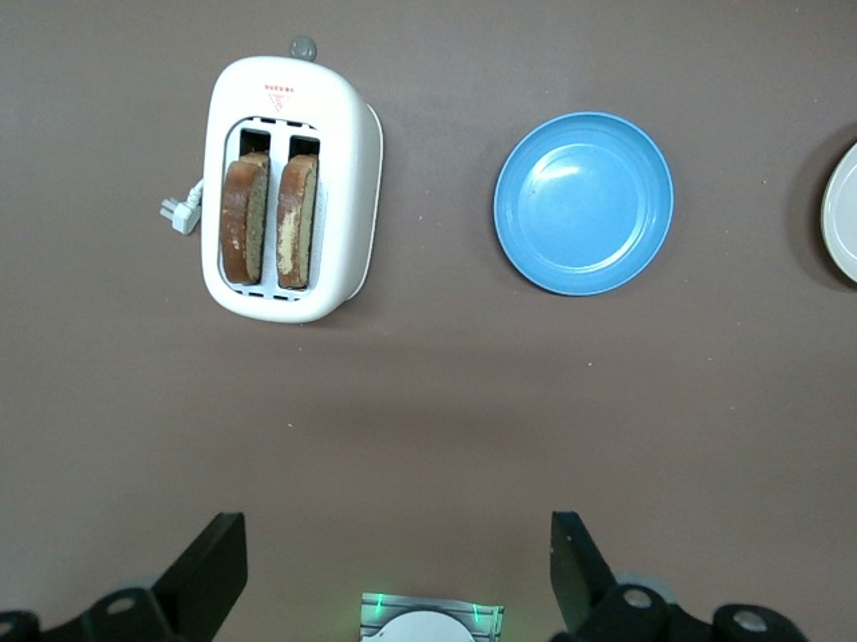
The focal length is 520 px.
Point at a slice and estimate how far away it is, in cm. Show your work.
Location: (245, 187)
Edges: (237, 282), (247, 154)
Size in pixels = √((247 - 237)² + (282 - 154)²) = 128 px
True size ≈ 10.2 cm
Depth = focal length · true size / size in pixels = 520 · 10.2 / 128 = 41.4 cm
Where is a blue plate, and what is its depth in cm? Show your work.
Location: (584, 186)
Edges: (583, 113), (583, 294)
Size in pixels = 294 - 113 = 181 px
True size ≈ 19.7 cm
Depth = focal length · true size / size in pixels = 520 · 19.7 / 181 = 56.6 cm
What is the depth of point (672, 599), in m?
0.706
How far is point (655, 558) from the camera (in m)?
0.691
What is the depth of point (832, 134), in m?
0.573
